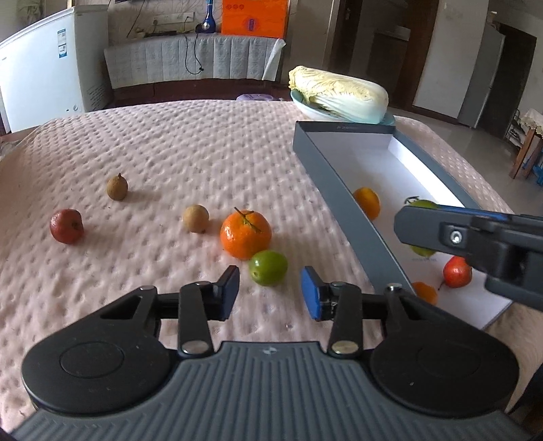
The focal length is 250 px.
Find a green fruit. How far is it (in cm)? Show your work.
Location: (268, 276)
Opposite edges: (249, 261), (285, 275)
Span in the image = √((285 − 249)² + (275 − 261)²) = 39 px
Real span ≈ 2.8 cm
Distance = focal length × real span ÷ span in the image = 250 × 2.8 ÷ 39 = 17.9 cm
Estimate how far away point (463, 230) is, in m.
0.081
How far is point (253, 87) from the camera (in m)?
1.583
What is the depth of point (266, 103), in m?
0.461
